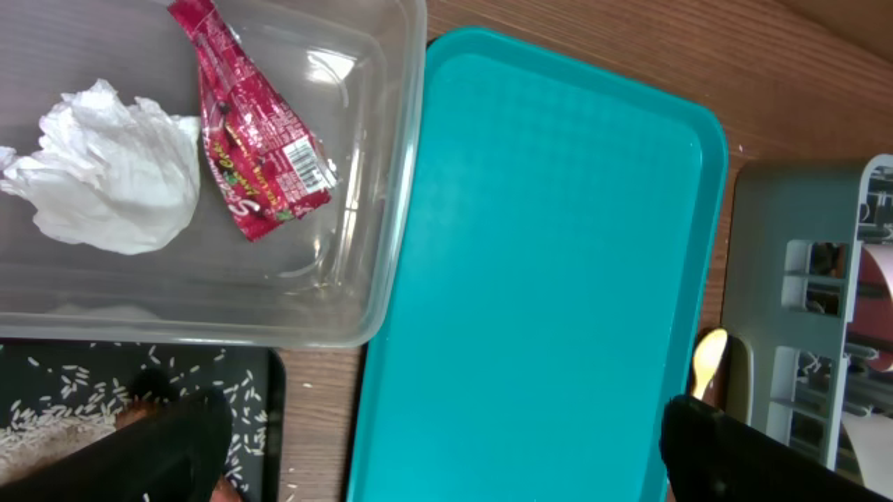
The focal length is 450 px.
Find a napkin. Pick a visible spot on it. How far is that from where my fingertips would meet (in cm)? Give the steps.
Where the fingertips would meet: at (444, 412), depth ≈ 9.5 cm
Napkin: at (103, 166), depth ≈ 23.7 cm
Ahead = object depth - fingertip depth = 23.7 - 9.5 = 14.2 cm
Right of the fingertips ≈ -18.1 cm
Down from the fingertips ≈ -7.9 cm
Straight-line distance = √(ahead² + right² + down²) = √(14.2² + (-18.1)² + (-7.9)²) = 24.3 cm
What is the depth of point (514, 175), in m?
0.360
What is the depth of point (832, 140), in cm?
49.5
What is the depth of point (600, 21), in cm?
37.8
